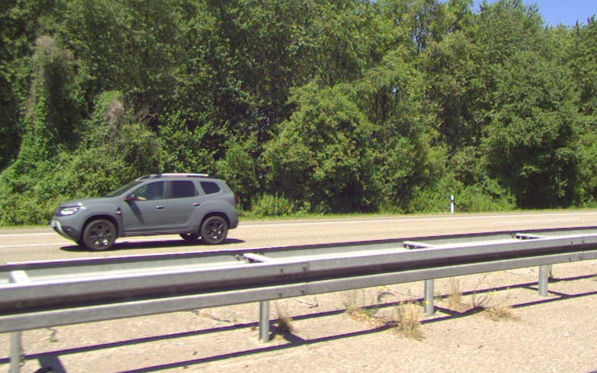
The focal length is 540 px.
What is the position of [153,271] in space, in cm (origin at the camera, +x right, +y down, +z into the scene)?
(-124, 70, 460)

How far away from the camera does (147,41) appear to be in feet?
91.1

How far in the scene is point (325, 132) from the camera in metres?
31.7

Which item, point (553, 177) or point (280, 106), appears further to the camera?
point (553, 177)

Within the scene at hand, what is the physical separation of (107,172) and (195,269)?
22363 mm

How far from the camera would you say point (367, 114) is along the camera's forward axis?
116ft

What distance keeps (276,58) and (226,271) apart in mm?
30349

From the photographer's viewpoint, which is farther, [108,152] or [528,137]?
[528,137]

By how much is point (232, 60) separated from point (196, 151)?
5319 mm

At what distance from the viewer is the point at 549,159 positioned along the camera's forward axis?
41.7m

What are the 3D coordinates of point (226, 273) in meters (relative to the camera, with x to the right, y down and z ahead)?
(-0.55, 0.64, 4.16)

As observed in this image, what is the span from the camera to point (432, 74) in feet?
131

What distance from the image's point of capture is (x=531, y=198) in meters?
44.8

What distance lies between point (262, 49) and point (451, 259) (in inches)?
1162

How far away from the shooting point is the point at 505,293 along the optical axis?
6913 mm

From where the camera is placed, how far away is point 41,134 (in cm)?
2462

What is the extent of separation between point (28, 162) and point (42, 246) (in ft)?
47.5

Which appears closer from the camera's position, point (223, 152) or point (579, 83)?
point (223, 152)

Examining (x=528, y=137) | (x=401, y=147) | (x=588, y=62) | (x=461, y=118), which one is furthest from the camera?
(x=588, y=62)

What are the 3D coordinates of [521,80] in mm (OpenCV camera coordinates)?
(16647, -7653, 40561)

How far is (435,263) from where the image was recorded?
18.0ft

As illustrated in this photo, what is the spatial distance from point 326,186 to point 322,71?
25.2ft

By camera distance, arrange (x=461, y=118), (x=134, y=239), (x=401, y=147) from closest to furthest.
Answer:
1. (x=134, y=239)
2. (x=401, y=147)
3. (x=461, y=118)
